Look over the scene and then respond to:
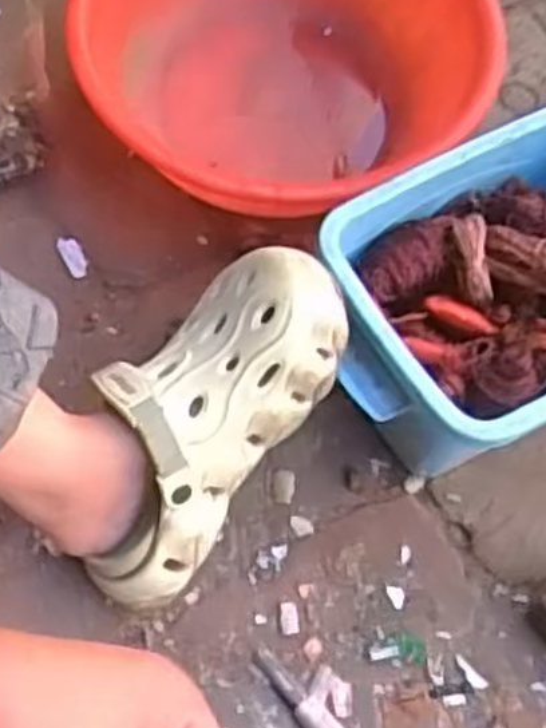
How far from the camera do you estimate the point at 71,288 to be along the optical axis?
2.705 feet

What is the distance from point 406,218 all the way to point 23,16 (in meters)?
0.331

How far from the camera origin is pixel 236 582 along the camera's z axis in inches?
28.59

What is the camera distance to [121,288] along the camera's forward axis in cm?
82.5

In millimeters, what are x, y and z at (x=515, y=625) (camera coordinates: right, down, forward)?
(169, 183, 735)

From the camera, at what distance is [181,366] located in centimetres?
64.2

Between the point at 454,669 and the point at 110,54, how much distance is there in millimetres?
601

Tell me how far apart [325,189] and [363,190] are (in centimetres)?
3.9

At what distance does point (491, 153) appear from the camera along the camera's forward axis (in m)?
0.739

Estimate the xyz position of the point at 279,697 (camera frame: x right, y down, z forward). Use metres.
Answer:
(0.002, 0.206, 0.633)

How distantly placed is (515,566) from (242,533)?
0.200m

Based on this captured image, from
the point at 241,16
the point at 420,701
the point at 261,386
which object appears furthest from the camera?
the point at 241,16

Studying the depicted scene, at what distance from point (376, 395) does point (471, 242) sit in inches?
5.21

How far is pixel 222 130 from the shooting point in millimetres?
910

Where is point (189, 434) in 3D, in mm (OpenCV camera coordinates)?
(-55, 44, 630)

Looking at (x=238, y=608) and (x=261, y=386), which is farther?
(x=238, y=608)

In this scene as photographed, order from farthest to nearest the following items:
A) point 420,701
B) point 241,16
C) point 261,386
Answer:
1. point 241,16
2. point 420,701
3. point 261,386

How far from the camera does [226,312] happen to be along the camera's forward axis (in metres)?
0.644

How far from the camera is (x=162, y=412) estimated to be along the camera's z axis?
616 millimetres

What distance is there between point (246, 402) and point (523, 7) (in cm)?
57.4

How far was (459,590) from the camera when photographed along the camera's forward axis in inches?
29.21

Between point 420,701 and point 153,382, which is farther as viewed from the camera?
point 420,701

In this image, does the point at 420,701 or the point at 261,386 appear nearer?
the point at 261,386
